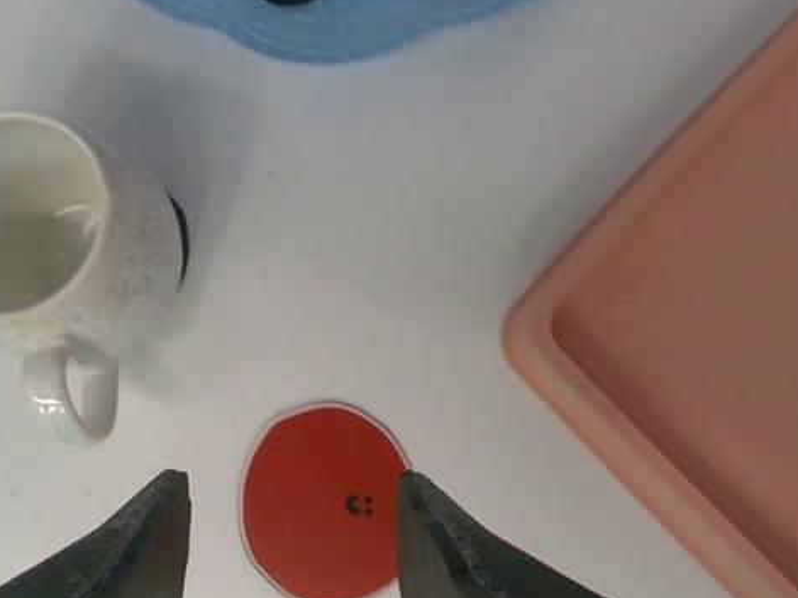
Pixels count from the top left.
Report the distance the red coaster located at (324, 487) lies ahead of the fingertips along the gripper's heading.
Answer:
The forward offset of the red coaster located at (324, 487) from the gripper's fingertips along the gripper's axis is 9.3 cm.
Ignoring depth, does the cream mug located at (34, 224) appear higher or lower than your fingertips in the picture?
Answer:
In the picture, the cream mug located at (34, 224) appears higher than the fingertips.
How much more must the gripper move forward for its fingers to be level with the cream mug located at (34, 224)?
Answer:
The forward distance from the fingertips along the approach axis to the cream mug located at (34, 224) is 18.5 cm.
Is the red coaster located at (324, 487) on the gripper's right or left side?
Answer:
Measured against the claw, the red coaster located at (324, 487) lies right.
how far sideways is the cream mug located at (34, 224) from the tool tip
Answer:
Relative to the jaws, the side-to-side position of the cream mug located at (34, 224) is 11.7 cm left.
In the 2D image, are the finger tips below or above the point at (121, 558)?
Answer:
In the 2D image, the finger tips are above the point at (121, 558).
